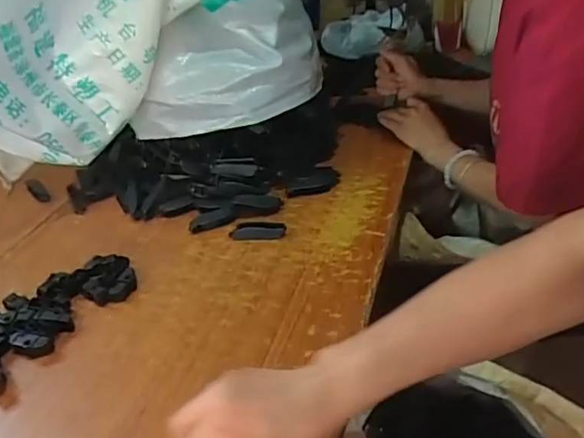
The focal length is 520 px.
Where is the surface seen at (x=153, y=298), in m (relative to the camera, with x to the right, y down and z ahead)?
(-0.163, 0.094, 0.608)

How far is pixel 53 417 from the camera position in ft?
1.585

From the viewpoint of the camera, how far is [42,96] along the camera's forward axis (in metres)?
0.669

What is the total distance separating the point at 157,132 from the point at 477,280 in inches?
21.64

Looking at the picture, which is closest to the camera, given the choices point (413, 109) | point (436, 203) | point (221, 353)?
point (221, 353)

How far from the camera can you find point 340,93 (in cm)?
107.9

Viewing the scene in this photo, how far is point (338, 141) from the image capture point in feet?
2.916

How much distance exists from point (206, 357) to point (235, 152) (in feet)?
1.105

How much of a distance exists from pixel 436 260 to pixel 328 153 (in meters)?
0.248

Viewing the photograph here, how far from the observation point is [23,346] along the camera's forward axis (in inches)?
21.13

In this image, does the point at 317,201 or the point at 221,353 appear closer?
the point at 221,353

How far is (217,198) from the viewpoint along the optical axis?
28.97 inches

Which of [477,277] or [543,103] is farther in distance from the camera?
[543,103]

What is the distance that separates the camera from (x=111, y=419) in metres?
0.472

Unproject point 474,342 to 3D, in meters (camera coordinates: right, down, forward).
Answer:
(0.131, 0.088, 0.375)

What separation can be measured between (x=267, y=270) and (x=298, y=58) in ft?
1.113

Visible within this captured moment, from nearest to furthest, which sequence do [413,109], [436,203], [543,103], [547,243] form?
[547,243] → [543,103] → [413,109] → [436,203]

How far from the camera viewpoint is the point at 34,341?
0.540m

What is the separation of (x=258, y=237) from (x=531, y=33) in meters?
0.396

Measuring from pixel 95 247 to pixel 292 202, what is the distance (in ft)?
0.918

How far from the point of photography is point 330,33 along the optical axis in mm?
1281

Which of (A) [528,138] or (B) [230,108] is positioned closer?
(A) [528,138]

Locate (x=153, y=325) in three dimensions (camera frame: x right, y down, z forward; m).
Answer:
(-0.151, 0.117, 0.564)
